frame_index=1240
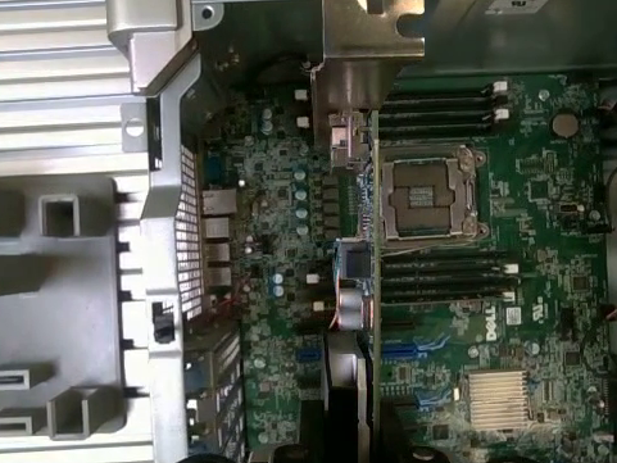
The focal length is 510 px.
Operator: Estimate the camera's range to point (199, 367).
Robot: 10.8 inches
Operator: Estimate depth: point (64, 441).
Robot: 15.9 inches
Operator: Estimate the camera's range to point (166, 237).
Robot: 9.3 inches
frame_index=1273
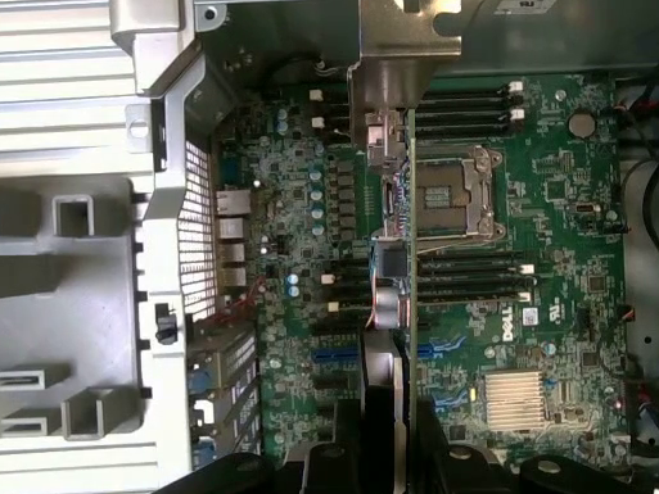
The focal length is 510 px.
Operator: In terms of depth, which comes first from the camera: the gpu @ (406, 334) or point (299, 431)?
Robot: the gpu @ (406, 334)
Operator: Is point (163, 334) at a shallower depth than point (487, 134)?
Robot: yes
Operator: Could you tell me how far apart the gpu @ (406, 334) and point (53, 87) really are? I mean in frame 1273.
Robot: 15.4 inches
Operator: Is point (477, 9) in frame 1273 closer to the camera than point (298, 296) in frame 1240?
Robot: yes
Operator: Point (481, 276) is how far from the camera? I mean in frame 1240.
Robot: 15.1 inches
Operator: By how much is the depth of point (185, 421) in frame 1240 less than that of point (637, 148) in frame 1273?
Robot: 5.9 inches
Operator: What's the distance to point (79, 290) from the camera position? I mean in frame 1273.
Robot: 16.1 inches
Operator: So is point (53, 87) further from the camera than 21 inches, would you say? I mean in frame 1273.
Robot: no
